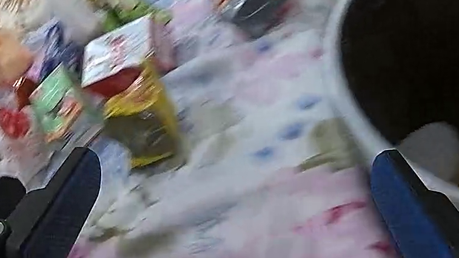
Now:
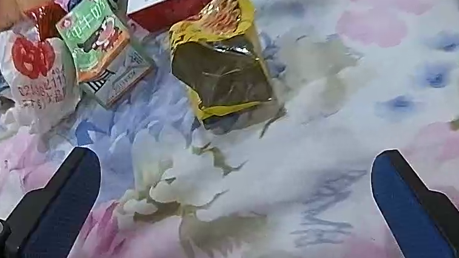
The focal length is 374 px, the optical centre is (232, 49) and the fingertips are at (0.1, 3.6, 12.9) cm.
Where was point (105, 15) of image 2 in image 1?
[66, 88]
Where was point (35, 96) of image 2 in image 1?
[17, 152]
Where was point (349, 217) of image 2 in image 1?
[224, 234]
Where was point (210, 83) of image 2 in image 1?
[141, 139]
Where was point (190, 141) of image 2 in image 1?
[126, 184]
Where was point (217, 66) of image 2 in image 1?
[146, 126]
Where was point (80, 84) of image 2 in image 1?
[50, 143]
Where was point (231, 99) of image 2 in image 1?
[154, 151]
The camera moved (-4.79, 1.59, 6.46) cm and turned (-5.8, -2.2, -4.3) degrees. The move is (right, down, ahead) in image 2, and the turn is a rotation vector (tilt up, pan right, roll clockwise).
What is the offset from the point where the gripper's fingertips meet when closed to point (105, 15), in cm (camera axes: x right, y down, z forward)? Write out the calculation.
In image 1: (66, 88)
Lens distortion: too large to triangulate
Depth by eye: about 25.0 cm
Right of the camera: about -8.9 cm
Down from the camera: about -2.4 cm
Offset = (right, down, depth) - fingertips = (-8.9, -2.4, 25.0) - (0.1, 3.6, 12.9) = (-9.0, -6.0, 12.1) cm
Between the fingers? no
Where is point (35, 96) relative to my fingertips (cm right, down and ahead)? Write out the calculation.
In image 1: (17, 152)
Lens distortion: too large to triangulate
Depth by eye: about 22.6 cm
Right of the camera: about -13.3 cm
Down from the camera: about 3.2 cm
Offset = (right, down, depth) - fingertips = (-13.3, 3.2, 22.6) - (0.1, 3.6, 12.9) = (-13.4, -0.4, 9.7) cm
Between the fingers? no
